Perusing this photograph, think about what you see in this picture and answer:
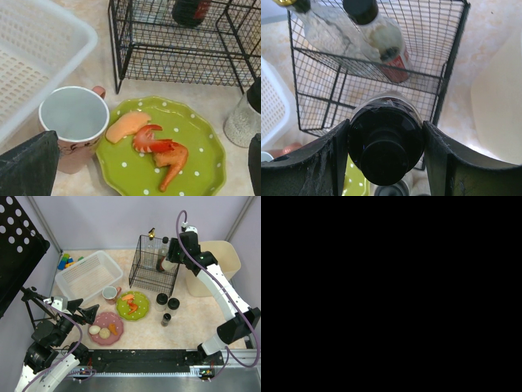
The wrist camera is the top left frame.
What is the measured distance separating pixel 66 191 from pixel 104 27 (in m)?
0.345

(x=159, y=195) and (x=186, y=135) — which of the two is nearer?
(x=159, y=195)

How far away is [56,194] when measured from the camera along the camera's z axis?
44.6 centimetres

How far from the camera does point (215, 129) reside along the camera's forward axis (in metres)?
0.568

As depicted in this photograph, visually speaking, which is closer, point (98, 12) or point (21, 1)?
point (21, 1)

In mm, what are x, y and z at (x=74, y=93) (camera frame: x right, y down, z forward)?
(-69, -6, 433)

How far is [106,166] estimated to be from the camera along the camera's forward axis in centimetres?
47.1

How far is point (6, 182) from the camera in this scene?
101mm

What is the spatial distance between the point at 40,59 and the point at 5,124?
208 millimetres

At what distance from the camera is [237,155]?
543mm

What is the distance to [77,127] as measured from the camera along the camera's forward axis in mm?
467

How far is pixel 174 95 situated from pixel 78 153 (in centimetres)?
24.1

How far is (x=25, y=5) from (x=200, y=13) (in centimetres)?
31.3

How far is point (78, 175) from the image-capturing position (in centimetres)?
46.8

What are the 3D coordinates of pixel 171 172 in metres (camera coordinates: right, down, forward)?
(0.057, 0.103, 0.471)

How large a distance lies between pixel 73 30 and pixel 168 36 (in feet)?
0.780

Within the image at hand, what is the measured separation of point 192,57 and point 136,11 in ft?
0.477

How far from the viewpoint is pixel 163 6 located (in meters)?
0.691

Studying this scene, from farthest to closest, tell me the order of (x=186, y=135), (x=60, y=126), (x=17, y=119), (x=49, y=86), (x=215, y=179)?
(x=186, y=135) > (x=215, y=179) > (x=60, y=126) > (x=49, y=86) > (x=17, y=119)

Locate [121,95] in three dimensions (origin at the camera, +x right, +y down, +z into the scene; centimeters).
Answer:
(-1.4, -0.4, 57.2)

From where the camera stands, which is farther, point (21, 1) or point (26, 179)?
point (21, 1)

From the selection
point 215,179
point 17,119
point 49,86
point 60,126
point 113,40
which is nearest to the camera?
point 17,119

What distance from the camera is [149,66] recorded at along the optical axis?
2.047ft
